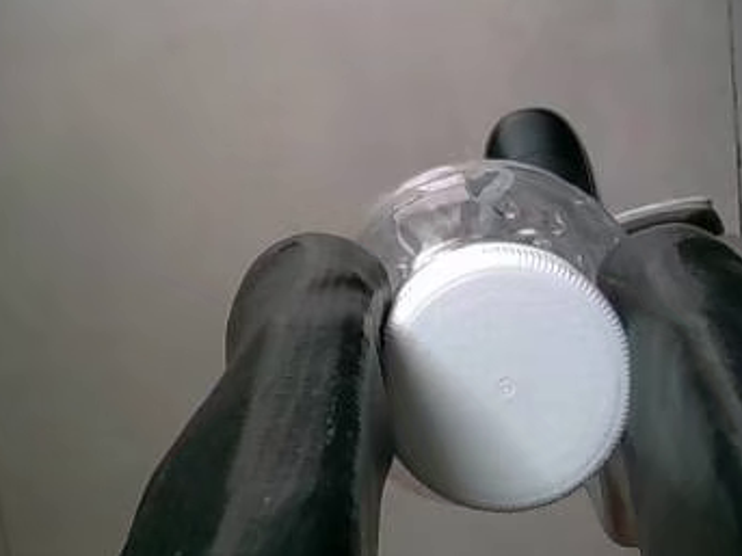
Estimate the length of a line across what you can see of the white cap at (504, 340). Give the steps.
True size ~ 2.7 cm
Edge pixels: (495, 244), (521, 506)
Apparent size = sqrt((521 - 495)**2 + (506 - 244)**2) = 263 px
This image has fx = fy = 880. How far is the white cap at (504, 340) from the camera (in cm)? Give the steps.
Depth = focal length * true size / apparent size = 880 * 2.7 / 263 = 9.0 cm
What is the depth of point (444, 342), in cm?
8.8
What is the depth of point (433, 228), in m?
0.115
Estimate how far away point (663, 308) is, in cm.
8.3
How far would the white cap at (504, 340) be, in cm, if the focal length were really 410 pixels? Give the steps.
Depth = focal length * true size / apparent size = 410 * 2.7 / 263 = 4.2 cm
